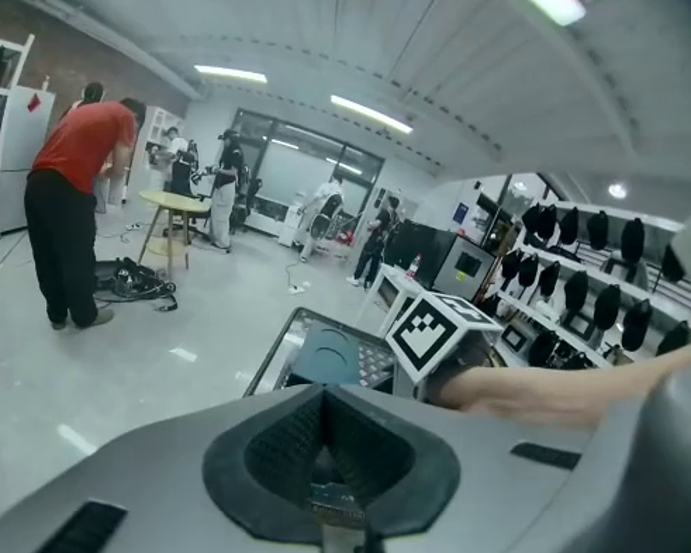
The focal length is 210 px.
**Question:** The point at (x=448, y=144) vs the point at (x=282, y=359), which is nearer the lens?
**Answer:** the point at (x=282, y=359)

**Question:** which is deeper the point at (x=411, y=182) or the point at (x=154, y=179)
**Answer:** the point at (x=411, y=182)

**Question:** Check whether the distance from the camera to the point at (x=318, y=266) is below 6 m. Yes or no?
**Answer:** yes

